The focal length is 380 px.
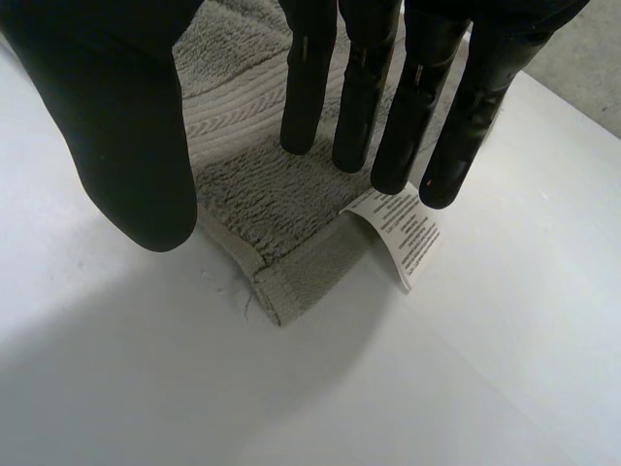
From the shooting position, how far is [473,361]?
0.194 m

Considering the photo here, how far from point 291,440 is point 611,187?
0.443 m

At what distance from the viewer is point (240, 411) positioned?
141 millimetres

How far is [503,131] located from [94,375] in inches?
16.12

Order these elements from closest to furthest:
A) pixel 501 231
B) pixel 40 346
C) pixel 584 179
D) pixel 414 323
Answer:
pixel 40 346 < pixel 414 323 < pixel 501 231 < pixel 584 179

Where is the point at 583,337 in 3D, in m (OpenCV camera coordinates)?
(0.175, 0.068, 0.240)

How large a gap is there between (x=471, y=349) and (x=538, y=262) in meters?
0.112

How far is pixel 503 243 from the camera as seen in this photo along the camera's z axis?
0.879ft

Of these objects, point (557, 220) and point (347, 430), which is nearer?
point (347, 430)

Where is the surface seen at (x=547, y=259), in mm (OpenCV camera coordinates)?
(175, 22, 276)

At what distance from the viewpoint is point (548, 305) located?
0.244 meters

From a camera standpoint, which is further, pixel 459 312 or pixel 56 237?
pixel 459 312

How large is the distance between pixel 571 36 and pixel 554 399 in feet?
1.652

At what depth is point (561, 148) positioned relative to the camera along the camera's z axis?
41.8cm

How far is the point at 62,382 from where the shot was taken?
12.8 cm

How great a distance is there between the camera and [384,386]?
0.167 metres

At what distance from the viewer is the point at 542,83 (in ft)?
1.760
